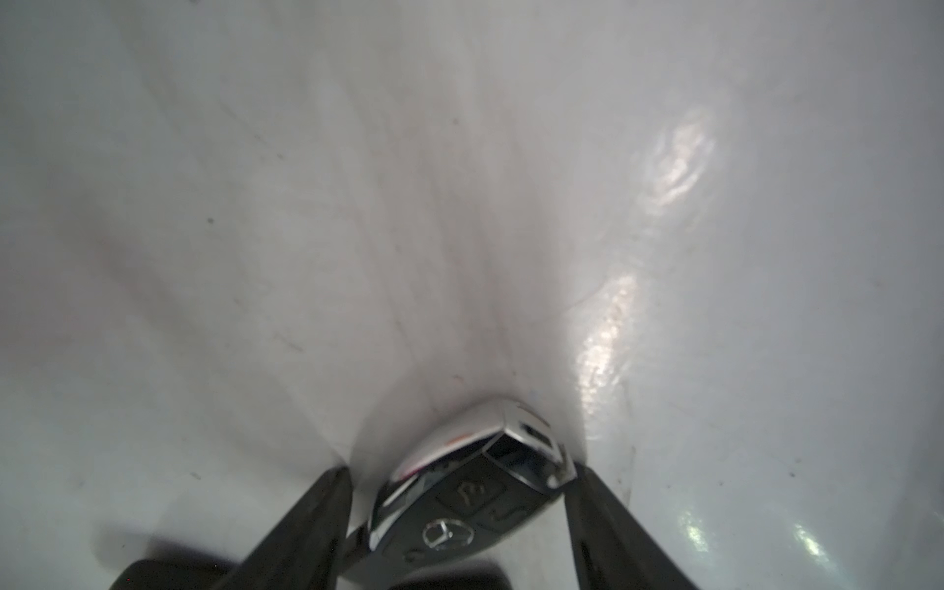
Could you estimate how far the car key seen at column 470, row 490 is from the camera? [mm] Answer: 74 mm
